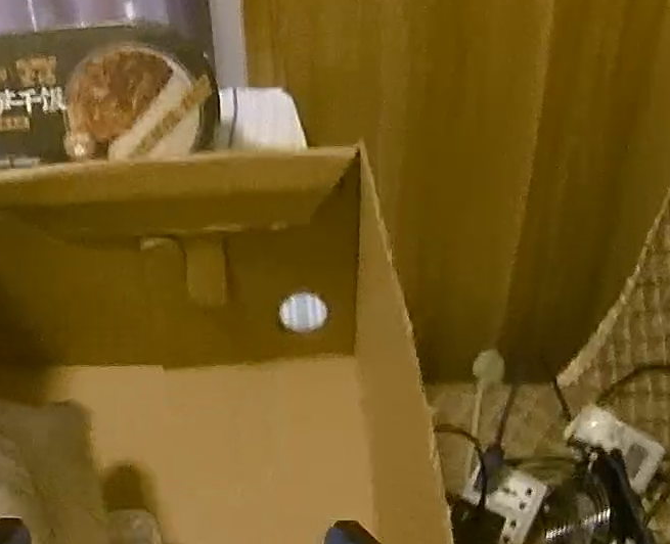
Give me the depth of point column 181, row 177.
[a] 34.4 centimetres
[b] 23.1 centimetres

a

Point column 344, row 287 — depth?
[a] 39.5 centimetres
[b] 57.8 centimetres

a

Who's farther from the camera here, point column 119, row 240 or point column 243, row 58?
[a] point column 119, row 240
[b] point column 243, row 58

b

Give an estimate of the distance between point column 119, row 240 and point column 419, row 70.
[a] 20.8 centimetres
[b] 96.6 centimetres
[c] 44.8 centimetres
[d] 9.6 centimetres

c

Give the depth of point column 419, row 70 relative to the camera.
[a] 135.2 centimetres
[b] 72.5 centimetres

b

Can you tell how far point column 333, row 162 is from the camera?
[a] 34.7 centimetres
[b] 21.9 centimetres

a

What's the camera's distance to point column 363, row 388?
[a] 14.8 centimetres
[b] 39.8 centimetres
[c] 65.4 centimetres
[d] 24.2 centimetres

b

